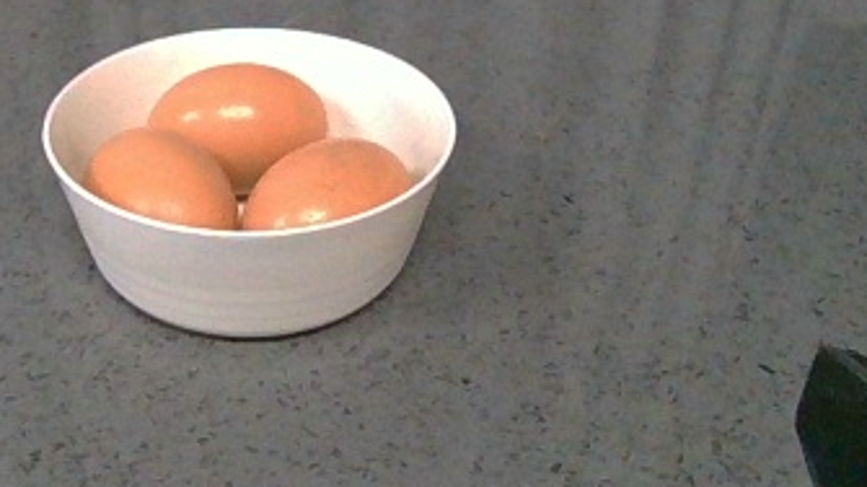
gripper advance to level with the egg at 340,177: 162 millimetres
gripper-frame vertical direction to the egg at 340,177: down
